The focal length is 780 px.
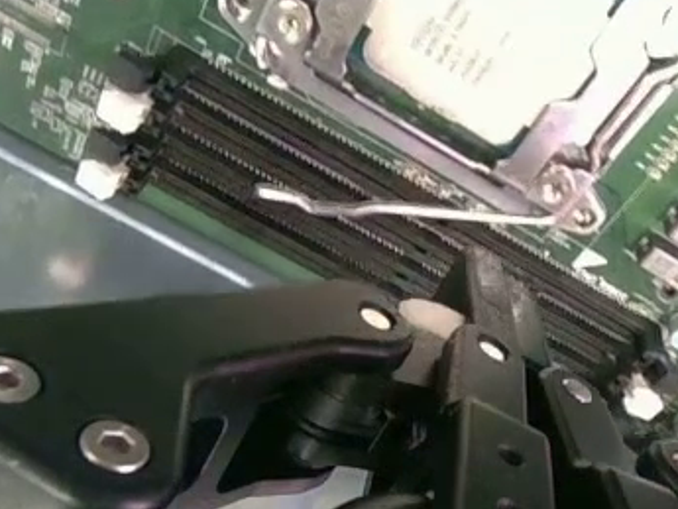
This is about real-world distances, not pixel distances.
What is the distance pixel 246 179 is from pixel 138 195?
0.104 feet

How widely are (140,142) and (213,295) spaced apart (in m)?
0.105

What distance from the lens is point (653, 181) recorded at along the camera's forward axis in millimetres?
183

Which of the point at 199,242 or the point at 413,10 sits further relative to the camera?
the point at 199,242

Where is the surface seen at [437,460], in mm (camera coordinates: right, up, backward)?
(12, -25, -93)

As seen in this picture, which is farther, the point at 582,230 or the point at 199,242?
the point at 199,242

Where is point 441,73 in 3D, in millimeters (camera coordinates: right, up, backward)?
(23, 39, -173)

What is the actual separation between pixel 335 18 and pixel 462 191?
0.053 m

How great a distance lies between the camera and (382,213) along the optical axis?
20.4 centimetres

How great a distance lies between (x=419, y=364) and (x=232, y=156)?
0.336 feet

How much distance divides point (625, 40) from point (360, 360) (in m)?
0.098

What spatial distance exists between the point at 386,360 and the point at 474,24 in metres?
0.087

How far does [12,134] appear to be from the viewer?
220 mm

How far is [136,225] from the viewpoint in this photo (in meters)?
0.217

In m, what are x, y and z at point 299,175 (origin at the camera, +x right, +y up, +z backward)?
(-0.009, 0.020, -0.203)

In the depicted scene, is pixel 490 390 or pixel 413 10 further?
pixel 413 10

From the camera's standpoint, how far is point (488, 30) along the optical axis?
0.544 ft

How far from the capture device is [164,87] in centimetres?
18.6

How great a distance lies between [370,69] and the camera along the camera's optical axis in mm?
179

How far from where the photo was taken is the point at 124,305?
0.094 m

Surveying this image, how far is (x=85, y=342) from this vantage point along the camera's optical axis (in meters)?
0.085

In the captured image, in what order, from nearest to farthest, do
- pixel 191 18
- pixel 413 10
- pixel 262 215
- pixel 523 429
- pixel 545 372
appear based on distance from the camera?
pixel 523 429 → pixel 545 372 → pixel 413 10 → pixel 191 18 → pixel 262 215

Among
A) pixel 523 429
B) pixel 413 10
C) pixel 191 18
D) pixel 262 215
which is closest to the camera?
pixel 523 429
